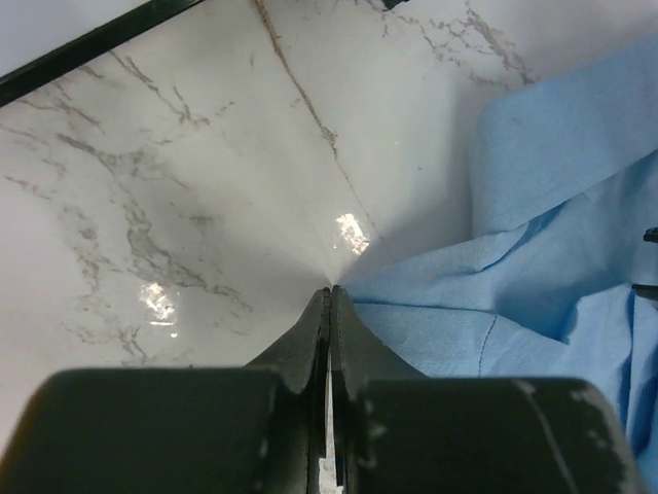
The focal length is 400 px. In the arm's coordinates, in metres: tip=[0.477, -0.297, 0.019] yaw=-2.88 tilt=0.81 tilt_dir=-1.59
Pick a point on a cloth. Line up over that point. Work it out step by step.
Cloth: pixel (528, 298)
Spot straight below the gripper: (327, 296)
Gap right in the picture ≈ 0.085 m
Gap up in the picture ≈ -0.006 m
Picture right, in the arm's axes = (cos(yaw), sin(yaw)) = (cos(-2.88), sin(-2.88)) = (-0.966, -0.259)
Picture up, in the arm's axes = (-sin(yaw), cos(yaw)) = (0.259, -0.966)
Move = gap right × picture right + gap up × picture up = 0.085 × (-0.966, -0.259) + (-0.006) × (0.259, -0.966) = (-0.084, -0.016) m
New position = tip + move = (0.477, -0.297) + (-0.084, -0.016) = (0.393, -0.313) m
Length of the move = √((-0.084)² + (-0.016)²) = 0.086 m
Lined up before the move (within 0.02 m)? 0.086 ≥ 0.02, so no
